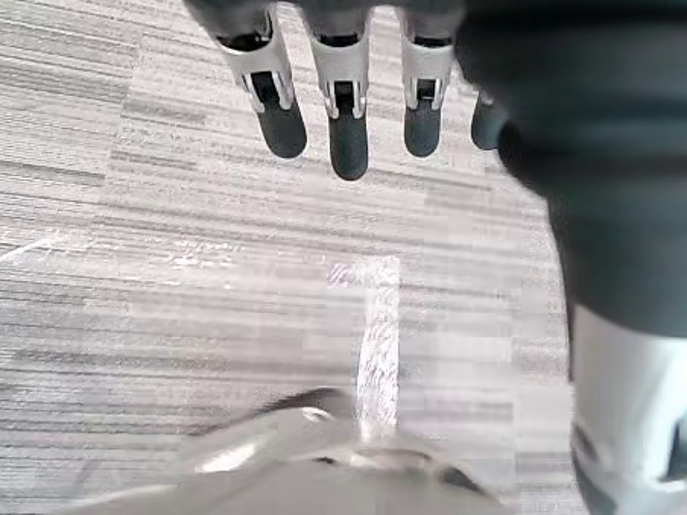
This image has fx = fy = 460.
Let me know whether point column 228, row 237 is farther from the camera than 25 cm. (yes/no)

Yes.

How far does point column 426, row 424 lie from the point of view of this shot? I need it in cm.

About 54.6 cm.

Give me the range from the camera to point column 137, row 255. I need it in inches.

About 19.5 in.

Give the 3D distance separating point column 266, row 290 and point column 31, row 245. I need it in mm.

About 229 mm.

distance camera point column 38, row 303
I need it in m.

About 0.474 m.

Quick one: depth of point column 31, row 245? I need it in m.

About 0.480 m.

